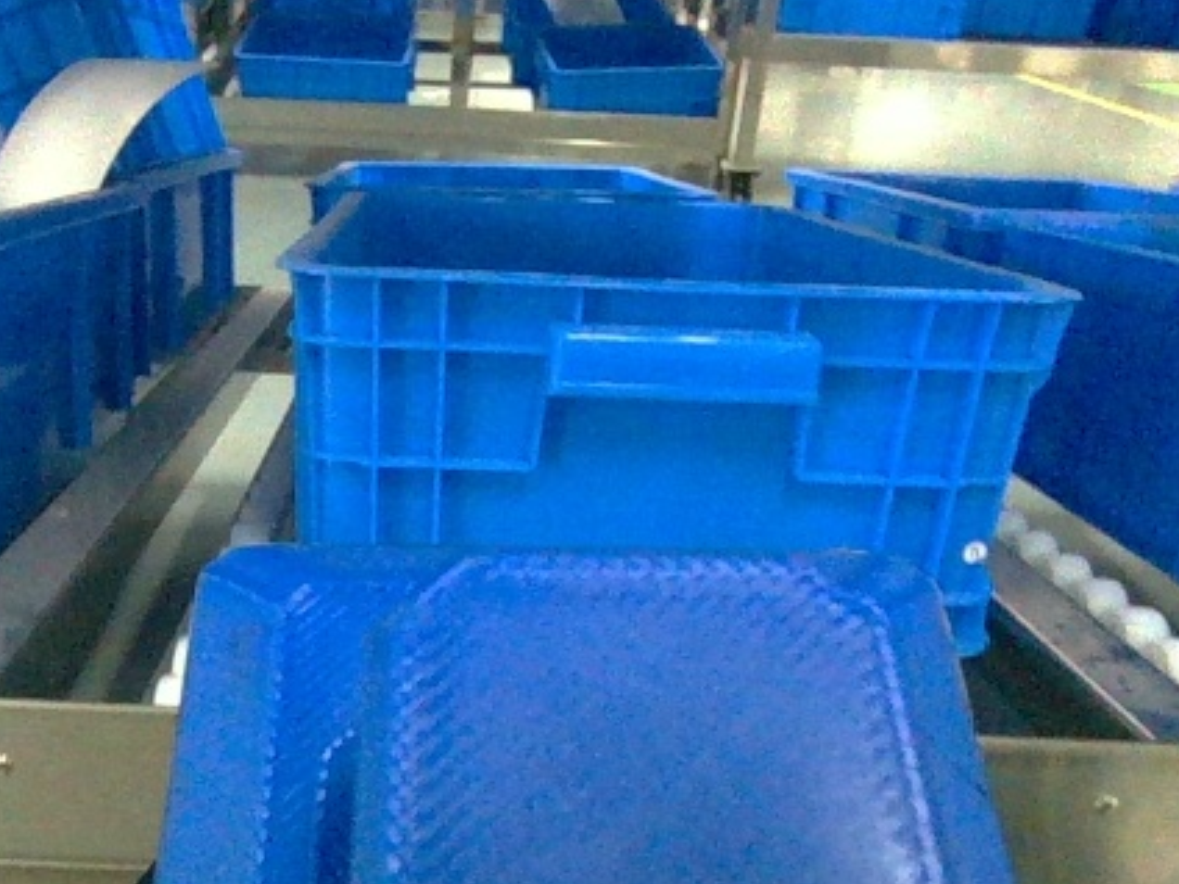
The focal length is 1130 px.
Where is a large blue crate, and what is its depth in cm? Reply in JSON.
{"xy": [532, 371], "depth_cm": 43.5}
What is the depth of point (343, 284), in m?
0.423
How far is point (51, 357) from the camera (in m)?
0.641
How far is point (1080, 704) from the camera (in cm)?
45.7
